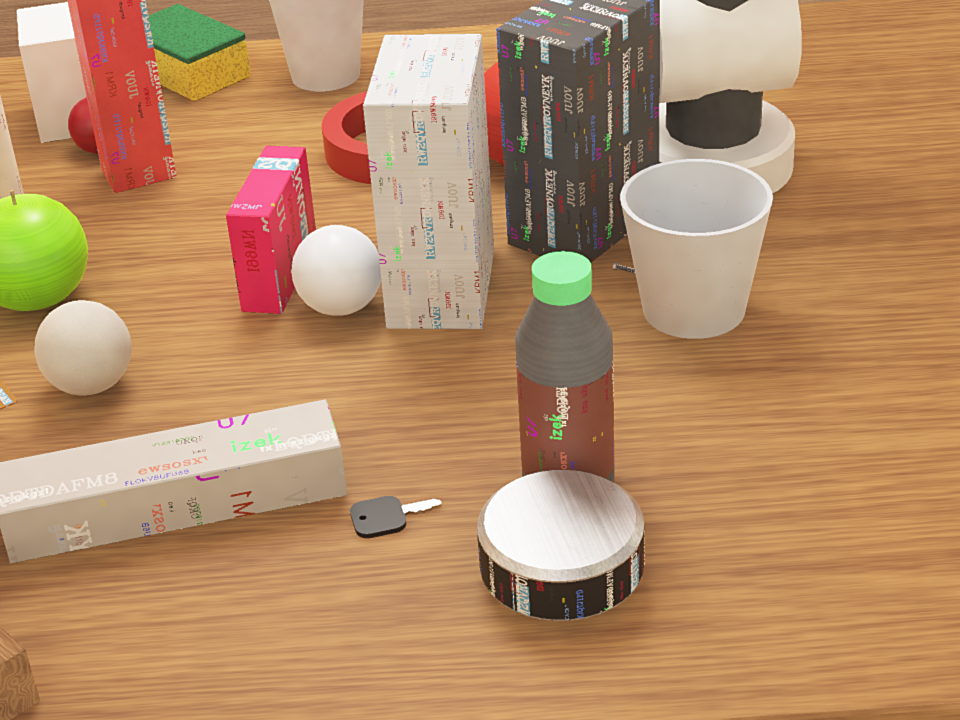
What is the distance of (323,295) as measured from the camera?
1.084 m

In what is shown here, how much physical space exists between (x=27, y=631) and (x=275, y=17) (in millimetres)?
609

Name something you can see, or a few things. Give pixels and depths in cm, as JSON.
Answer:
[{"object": "box", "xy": [576, 119], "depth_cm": 107.7}, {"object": "key", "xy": [385, 515], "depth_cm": 95.0}]

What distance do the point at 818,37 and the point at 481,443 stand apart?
571 millimetres

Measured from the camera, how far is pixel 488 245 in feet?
3.702

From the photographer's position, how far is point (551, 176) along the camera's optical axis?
3.659 feet

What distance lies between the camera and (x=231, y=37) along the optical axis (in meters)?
1.371

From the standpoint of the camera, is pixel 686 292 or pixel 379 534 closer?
pixel 379 534

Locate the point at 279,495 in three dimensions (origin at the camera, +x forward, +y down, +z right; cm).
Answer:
(95.8, 7.4, -10.9)

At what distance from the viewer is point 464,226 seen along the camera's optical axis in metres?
1.051

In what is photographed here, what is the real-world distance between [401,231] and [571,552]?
10.65 inches

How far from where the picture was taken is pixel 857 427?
99.5 centimetres

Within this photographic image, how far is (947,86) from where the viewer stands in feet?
4.338

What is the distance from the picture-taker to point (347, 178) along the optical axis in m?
1.258

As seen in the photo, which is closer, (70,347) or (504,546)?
(504,546)

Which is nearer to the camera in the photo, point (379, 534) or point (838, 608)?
point (838, 608)

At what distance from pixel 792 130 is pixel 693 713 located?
1.698 ft

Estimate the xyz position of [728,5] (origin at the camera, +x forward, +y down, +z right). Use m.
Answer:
(1.134, -0.229, 0.160)
